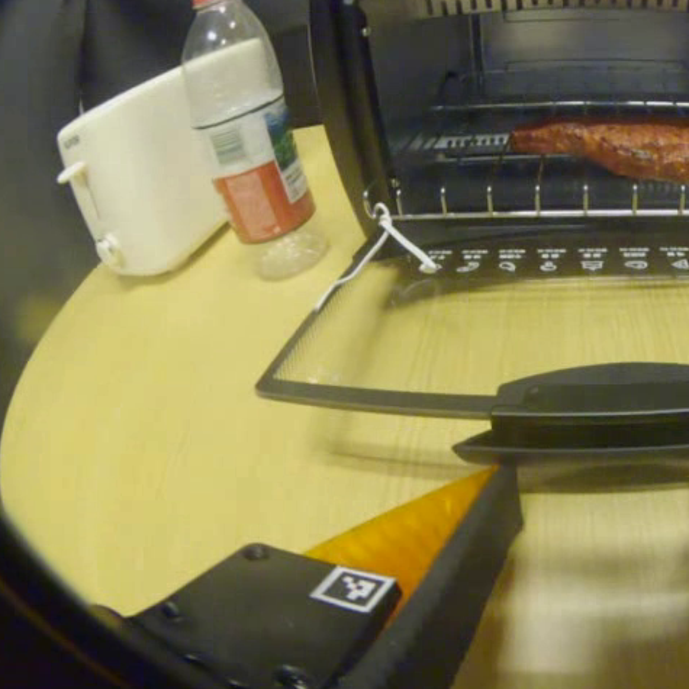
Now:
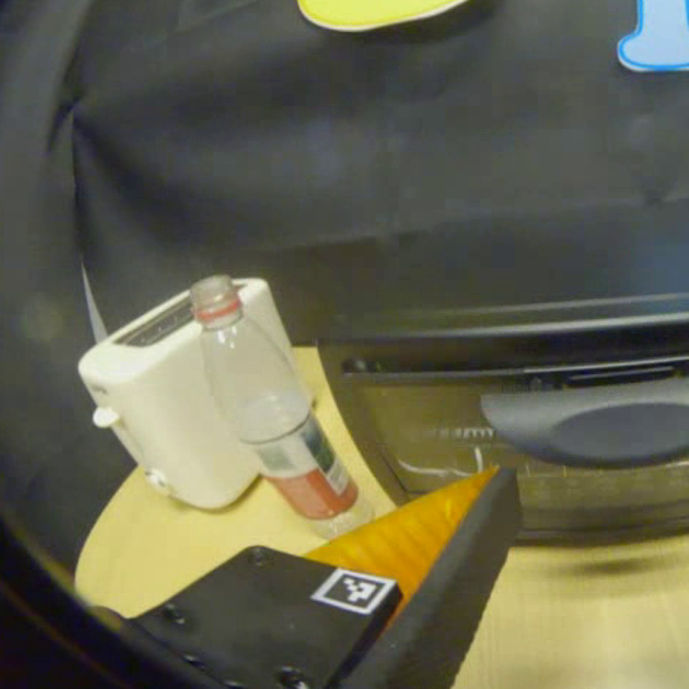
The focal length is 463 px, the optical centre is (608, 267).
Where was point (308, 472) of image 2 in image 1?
[261, 165]
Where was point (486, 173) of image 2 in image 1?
out of view
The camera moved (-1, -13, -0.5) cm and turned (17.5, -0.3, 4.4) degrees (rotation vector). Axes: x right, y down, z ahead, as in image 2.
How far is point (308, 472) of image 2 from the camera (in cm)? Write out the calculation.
Match in image 1: (261, 165)
Lens distortion: too large to triangulate
Depth by eye ≈ 22.3 cm
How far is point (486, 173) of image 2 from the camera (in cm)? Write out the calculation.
Match in image 1: out of view, so can't triangulate
Depth by eye ≈ 54.9 cm
